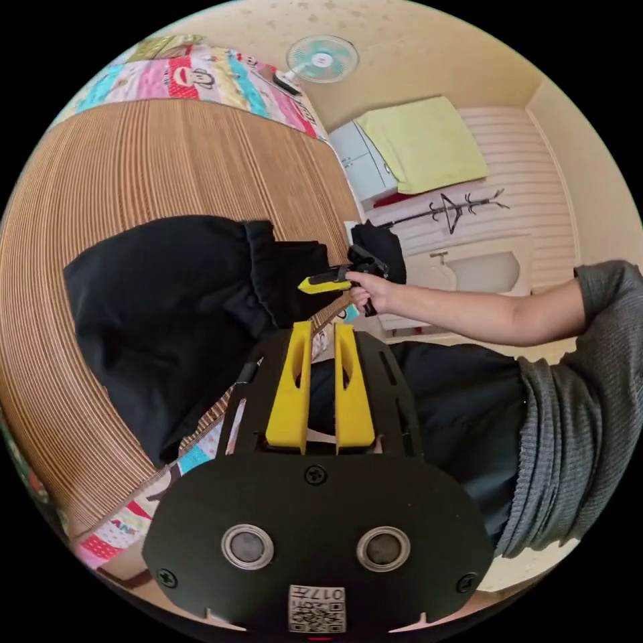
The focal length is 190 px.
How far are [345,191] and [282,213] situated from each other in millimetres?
549

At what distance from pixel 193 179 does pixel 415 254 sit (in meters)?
2.251

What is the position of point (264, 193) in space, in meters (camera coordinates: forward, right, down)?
(0.423, -0.161, -0.365)

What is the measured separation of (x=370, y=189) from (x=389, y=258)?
1.340m

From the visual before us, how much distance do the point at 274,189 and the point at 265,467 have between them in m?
0.619

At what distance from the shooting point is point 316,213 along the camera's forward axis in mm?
604

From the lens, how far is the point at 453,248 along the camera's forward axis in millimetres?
1700

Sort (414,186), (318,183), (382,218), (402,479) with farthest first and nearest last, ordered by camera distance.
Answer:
(382,218) > (414,186) > (318,183) > (402,479)

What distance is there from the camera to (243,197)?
0.372m

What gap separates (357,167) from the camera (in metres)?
1.491

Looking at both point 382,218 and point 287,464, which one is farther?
point 382,218

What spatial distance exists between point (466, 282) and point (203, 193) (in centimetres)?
246.9

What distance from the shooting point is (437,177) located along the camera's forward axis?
1.282 meters

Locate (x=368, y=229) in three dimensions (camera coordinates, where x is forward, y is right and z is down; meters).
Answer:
(0.746, 0.194, -0.430)

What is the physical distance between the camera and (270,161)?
444 mm

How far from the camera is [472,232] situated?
5.018 ft

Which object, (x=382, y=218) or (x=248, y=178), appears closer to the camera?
(x=248, y=178)

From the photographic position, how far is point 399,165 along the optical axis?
1.323m

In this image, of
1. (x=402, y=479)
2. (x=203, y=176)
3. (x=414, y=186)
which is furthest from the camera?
(x=414, y=186)

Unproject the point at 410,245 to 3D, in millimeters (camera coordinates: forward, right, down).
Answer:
(1949, 1020, -966)

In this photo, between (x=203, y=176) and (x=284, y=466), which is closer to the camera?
(x=284, y=466)

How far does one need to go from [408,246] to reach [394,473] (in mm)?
2378

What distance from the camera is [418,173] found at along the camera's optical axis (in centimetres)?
131.8
